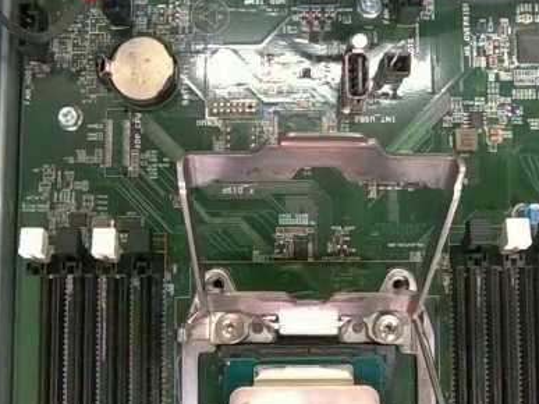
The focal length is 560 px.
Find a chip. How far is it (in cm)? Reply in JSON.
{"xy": [532, 41], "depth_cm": 17.3}
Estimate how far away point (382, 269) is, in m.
0.168
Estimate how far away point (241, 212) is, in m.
0.171
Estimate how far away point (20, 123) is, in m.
0.174
